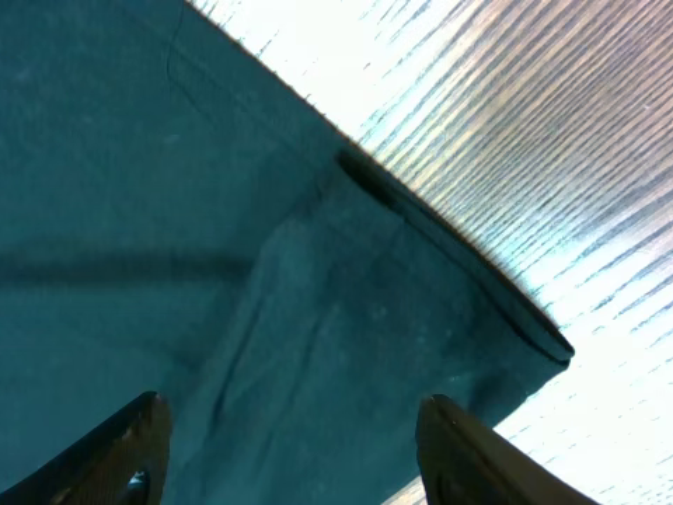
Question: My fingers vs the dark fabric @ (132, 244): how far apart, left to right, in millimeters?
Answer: left 81

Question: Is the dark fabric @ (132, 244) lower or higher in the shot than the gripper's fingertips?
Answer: higher

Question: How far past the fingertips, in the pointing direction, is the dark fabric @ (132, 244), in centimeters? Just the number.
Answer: 13.7

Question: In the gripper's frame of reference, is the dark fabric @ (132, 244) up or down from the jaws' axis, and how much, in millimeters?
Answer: down 21

